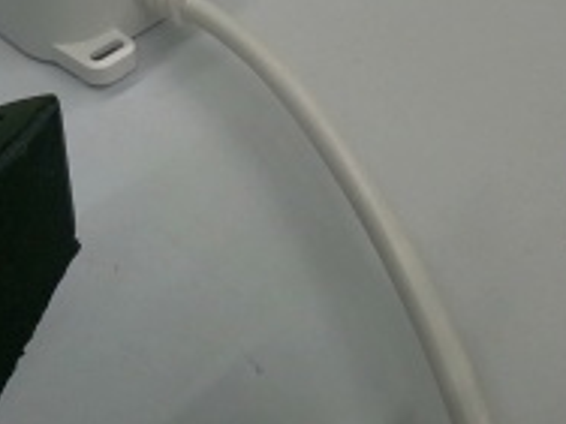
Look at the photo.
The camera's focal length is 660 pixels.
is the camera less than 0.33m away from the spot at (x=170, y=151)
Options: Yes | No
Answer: Yes
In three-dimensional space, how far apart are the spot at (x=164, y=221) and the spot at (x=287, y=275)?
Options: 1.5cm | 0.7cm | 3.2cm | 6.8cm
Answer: 3.2cm
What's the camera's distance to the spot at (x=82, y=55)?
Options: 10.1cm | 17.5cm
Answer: 17.5cm
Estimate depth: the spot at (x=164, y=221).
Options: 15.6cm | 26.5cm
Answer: 15.6cm
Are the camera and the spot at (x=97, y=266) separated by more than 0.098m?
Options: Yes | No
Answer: Yes
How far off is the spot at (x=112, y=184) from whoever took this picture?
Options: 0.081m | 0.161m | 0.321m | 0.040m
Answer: 0.161m
